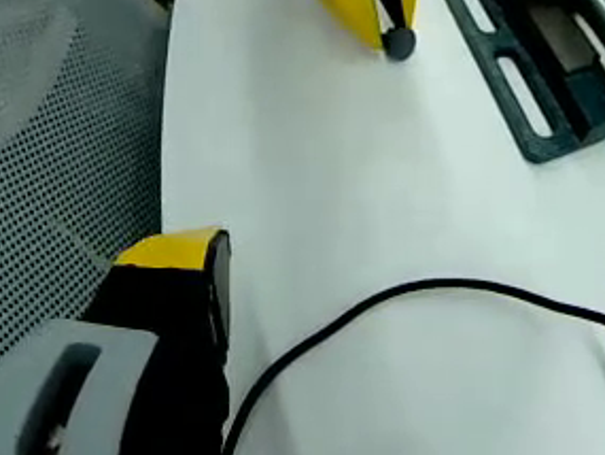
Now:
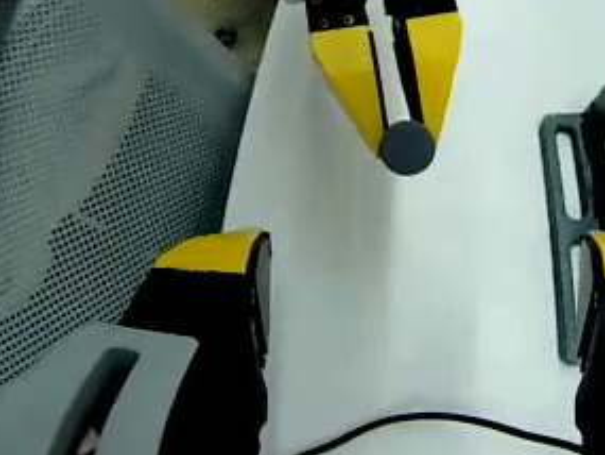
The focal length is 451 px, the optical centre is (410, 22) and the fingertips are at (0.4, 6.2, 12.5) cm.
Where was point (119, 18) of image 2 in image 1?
out of view
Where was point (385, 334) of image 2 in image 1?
[360, 212]
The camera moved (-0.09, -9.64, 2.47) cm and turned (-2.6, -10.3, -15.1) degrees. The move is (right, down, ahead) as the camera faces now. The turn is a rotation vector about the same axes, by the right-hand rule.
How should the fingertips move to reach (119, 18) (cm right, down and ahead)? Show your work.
In image 1: out of view, so can't triangulate
Depth ≈ 21.9 cm
Right of the camera ≈ -16.6 cm
Down from the camera ≈ -0.2 cm
Offset = (right, down, depth) - fingertips = (-16.6, -0.2, 21.9) - (0.4, 6.2, 12.5) = (-17.0, -6.4, 9.4) cm
Between the fingers? no
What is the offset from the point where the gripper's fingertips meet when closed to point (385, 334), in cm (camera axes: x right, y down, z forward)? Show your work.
In image 1: (360, 212)
Lens distortion: too large to triangulate
Depth ≈ 18.7 cm
Right of the camera ≈ -1.3 cm
Down from the camera ≈ 15.7 cm
Offset = (right, down, depth) - fingertips = (-1.3, 15.7, 18.7) - (0.4, 6.2, 12.5) = (-1.7, 9.5, 6.2) cm
Between the fingers? no
